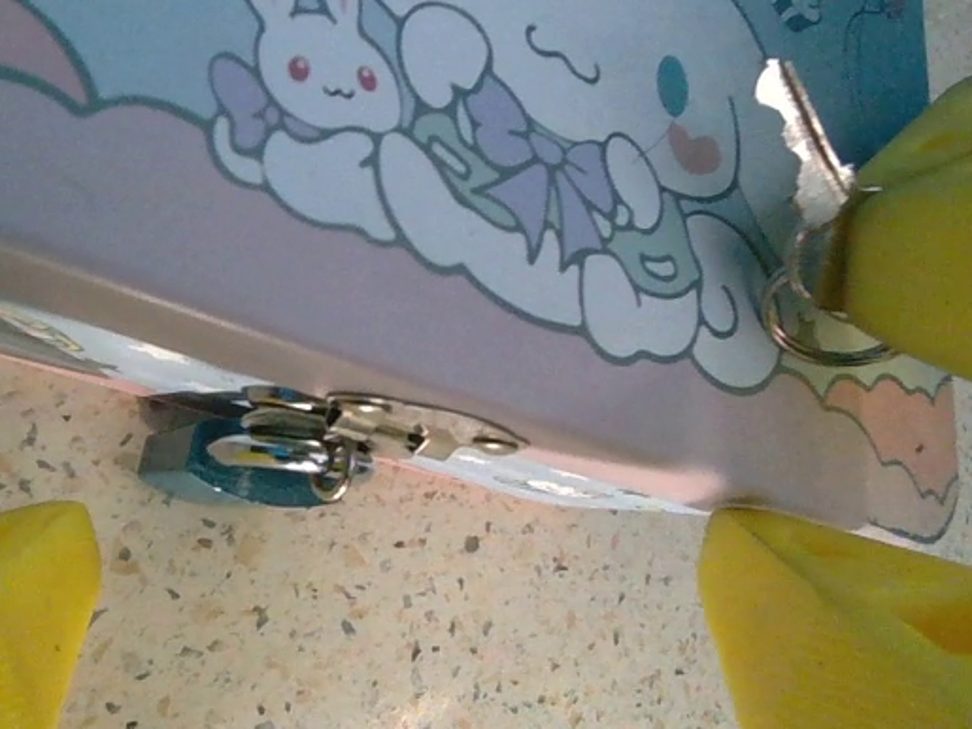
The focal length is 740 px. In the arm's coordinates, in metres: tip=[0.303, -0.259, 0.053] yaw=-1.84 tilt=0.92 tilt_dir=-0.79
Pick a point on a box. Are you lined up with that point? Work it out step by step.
Box: at (67, 201)
Where the gripper would land, going straight down: (265, 531)
Offset right in the image ≈ -0.047 m
Offset up in the image ≈ 0.025 m
Image right, in the arm's axes = (cos(yaw), sin(yaw)) = (cos(-1.84), sin(-1.84)) = (-0.266, -0.964)
Image up, in the arm's axes = (-sin(yaw), cos(yaw)) = (0.964, -0.266)
Move = offset right · image right + offset up · image up = -0.047 · (-0.266, -0.964) + 0.025 · (0.964, -0.266) = (0.037, 0.039) m
Goal = tip + move = (0.303, -0.259) + (0.037, 0.039) = (0.340, -0.220) m
Distance to move = √(0.037² + 0.039²) = 0.054 m
Lined up (within 0.02 m)? 0.054 ≥ 0.02, so no
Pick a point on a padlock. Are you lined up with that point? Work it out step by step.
Padlock: at (244, 463)
Where the gripper would land, going straight down: (265, 531)
Offset right in the image ≈ -0.016 m
Offset up in the image ≈ 0.010 m
Image right, in the arm's axes = (cos(yaw), sin(yaw)) = (cos(-1.84), sin(-1.84)) = (-0.266, -0.964)
Image up, in the arm's axes = (-sin(yaw), cos(yaw)) = (0.964, -0.266)
Move = offset right · image right + offset up · image up = -0.016 · (-0.266, -0.964) + 0.010 · (0.964, -0.266) = (0.014, 0.013) m
Goal = tip + move = (0.303, -0.259) + (0.014, 0.013) = (0.317, -0.246) m
Distance to move = √(0.014² + 0.013²) = 0.019 m
Lined up (within 0.02 m)? 0.019 < 0.02, so yes
